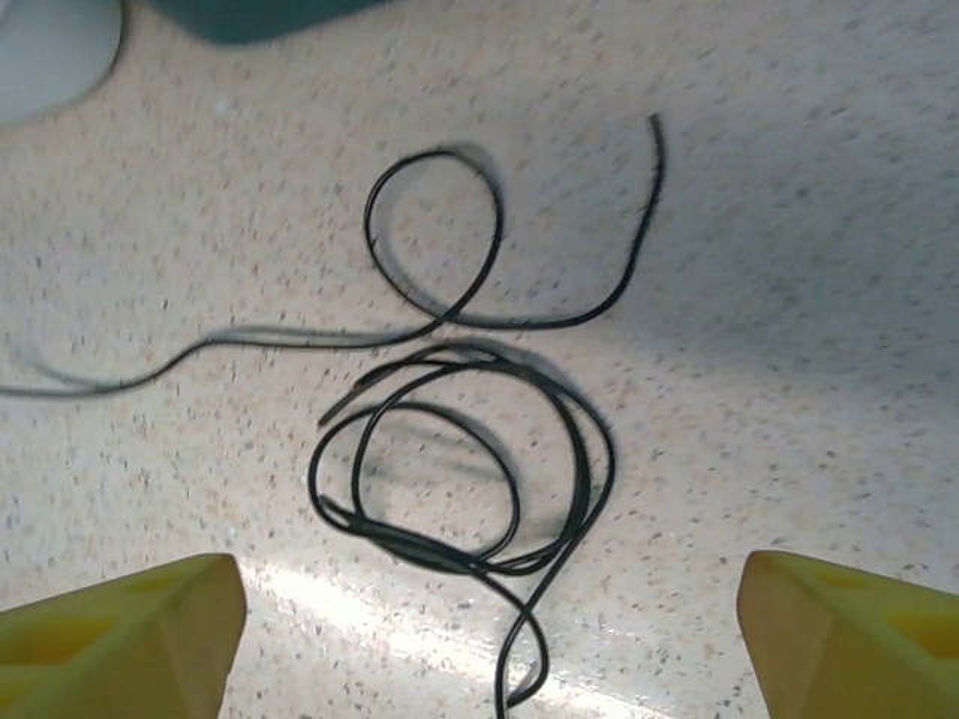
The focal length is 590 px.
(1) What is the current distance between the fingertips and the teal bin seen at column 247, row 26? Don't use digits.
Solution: Twenty-five centimetres.
